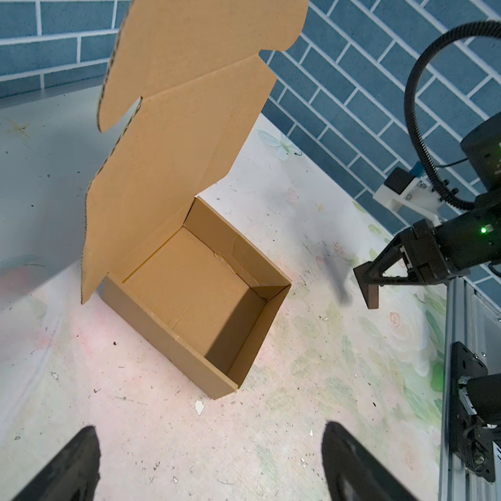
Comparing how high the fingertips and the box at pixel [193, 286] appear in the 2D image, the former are lower.
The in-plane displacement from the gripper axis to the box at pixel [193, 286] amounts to 0.8 in to the left and 3.3 in down.
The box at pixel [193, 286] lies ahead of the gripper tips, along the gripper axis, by 9.1 in.
